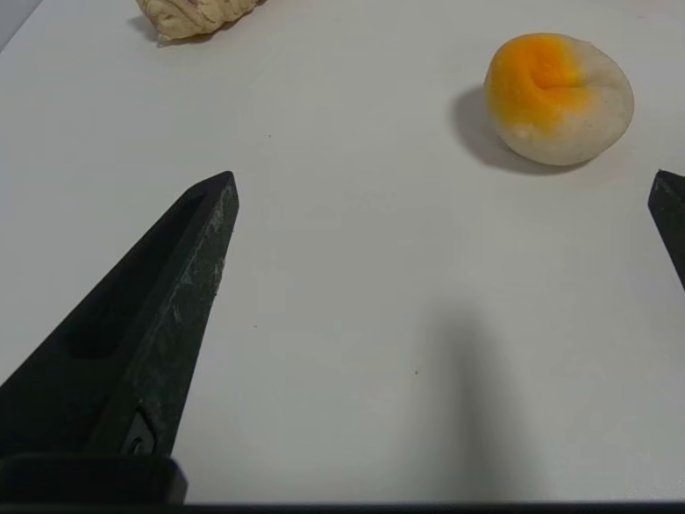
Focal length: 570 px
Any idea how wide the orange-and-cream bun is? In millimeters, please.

62 millimetres

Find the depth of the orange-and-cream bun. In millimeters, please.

231 millimetres

